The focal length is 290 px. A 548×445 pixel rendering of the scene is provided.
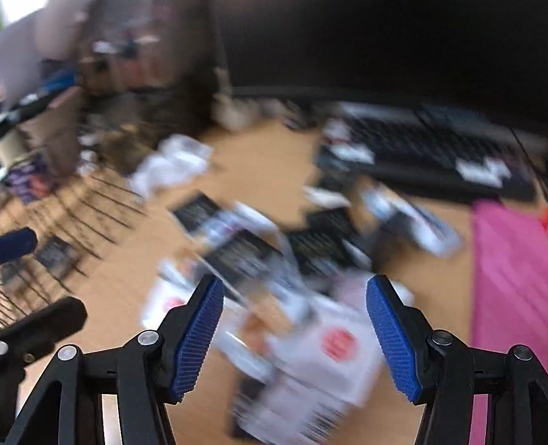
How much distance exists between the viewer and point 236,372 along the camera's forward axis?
0.685 ft

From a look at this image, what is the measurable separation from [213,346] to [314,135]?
13.68 inches

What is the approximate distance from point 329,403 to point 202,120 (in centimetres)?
47.5

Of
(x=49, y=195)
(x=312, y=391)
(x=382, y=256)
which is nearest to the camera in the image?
(x=312, y=391)

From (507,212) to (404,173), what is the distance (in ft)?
0.465

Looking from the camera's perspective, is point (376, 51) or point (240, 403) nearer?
point (240, 403)

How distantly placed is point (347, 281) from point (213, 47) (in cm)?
46.3

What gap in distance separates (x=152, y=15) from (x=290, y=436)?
1.606ft

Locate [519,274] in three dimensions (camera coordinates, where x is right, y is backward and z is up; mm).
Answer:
(241, -212, -56)

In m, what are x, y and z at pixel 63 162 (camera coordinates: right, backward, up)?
(-0.427, -0.470, 0.112)

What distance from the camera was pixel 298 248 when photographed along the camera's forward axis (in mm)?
230

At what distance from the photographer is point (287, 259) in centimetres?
22.8

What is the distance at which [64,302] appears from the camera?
10.3cm

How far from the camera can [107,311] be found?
0.261 m

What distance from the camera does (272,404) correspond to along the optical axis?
163 millimetres

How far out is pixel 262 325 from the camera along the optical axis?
8.33 inches

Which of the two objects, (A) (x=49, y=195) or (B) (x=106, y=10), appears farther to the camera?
(A) (x=49, y=195)

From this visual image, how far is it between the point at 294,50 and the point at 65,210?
0.429m

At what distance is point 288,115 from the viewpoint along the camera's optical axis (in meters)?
0.453

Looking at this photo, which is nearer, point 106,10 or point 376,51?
point 376,51

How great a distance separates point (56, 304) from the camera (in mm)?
100

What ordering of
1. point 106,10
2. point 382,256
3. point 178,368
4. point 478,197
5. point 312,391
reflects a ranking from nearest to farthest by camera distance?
1. point 178,368
2. point 312,391
3. point 382,256
4. point 478,197
5. point 106,10

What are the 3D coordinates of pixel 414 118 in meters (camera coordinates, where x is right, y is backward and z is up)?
(0.213, -0.391, 0.158)
